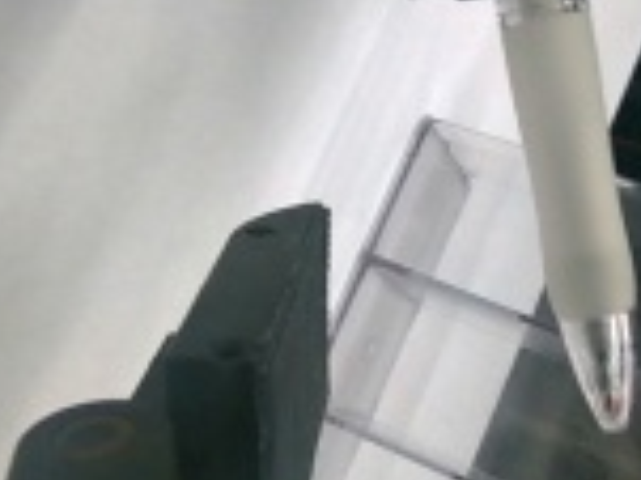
### Need depth of the spot at column 61, row 329 from the camera.
A) 284 millimeters B) 152 millimeters C) 81 millimeters D) 529 millimeters
B) 152 millimeters

### What's the range from the camera to the spot at column 324, row 91?
A) 96 millimeters B) 197 millimeters C) 405 millimeters D) 832 millimeters
B) 197 millimeters

### i need the depth for the spot at column 188, row 95
A) 273 millimeters B) 159 millimeters
B) 159 millimeters

### Between the spot at column 456, row 40 and the spot at column 244, row 74, which is further from where the shot was taken?
A) the spot at column 456, row 40 B) the spot at column 244, row 74
A) the spot at column 456, row 40

